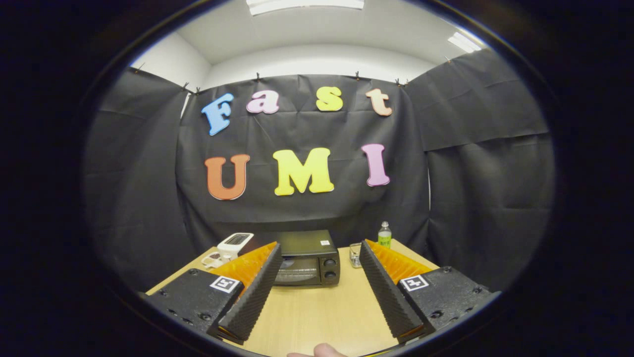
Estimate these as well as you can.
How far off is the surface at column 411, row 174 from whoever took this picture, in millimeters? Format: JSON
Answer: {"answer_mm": 1025}
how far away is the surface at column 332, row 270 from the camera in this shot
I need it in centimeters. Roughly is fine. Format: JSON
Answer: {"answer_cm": 45}
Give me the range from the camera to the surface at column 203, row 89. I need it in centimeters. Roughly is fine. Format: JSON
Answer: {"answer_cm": 96}
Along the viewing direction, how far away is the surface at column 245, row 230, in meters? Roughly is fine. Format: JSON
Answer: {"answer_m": 0.86}
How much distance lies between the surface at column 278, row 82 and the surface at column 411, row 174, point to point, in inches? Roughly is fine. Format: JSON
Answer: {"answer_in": 52}
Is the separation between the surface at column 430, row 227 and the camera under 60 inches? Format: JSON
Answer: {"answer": true}
